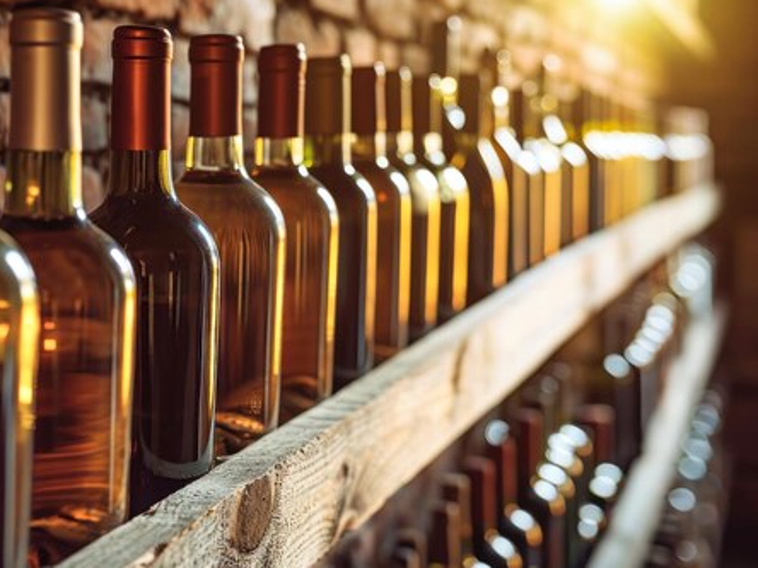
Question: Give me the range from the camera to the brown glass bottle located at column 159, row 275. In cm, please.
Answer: 105.8

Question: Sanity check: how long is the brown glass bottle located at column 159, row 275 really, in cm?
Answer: 25.1

